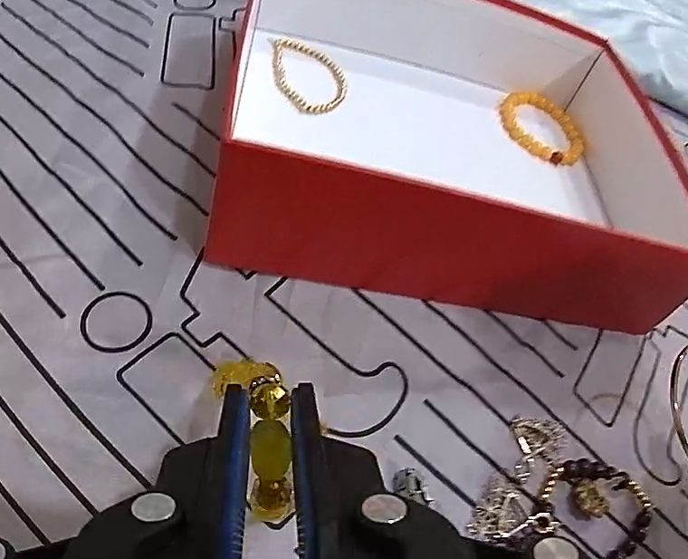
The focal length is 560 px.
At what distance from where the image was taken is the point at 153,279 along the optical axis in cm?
20.1

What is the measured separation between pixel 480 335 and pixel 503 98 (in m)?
0.187

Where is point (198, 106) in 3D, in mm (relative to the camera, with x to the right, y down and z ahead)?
(-71, -86, 259)

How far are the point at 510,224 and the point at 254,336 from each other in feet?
0.329

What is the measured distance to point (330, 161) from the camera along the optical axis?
168mm

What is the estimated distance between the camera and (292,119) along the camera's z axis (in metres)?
0.272

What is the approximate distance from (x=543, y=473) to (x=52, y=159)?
0.805ft

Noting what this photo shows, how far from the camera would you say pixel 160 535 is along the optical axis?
0.218ft

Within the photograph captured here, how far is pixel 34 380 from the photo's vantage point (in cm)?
16.5

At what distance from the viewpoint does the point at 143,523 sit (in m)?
0.067

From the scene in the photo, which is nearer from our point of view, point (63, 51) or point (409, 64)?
point (63, 51)

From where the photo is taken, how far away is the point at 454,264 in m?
0.210

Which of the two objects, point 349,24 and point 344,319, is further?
point 349,24

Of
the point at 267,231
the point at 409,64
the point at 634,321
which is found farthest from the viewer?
the point at 409,64

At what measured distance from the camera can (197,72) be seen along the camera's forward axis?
0.896 ft

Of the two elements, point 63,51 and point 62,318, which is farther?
point 63,51

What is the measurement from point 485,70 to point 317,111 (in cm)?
13.1

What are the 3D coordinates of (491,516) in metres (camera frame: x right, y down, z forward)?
(0.057, 0.088, 0.190)

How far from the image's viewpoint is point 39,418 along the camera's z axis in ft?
0.520

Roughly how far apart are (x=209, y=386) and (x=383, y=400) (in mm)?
64

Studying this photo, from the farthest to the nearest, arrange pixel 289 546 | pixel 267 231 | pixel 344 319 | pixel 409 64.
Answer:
pixel 409 64, pixel 344 319, pixel 267 231, pixel 289 546

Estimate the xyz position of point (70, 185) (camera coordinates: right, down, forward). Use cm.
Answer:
(-11.4, -3.9, 21.0)

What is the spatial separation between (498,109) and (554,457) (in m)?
0.219
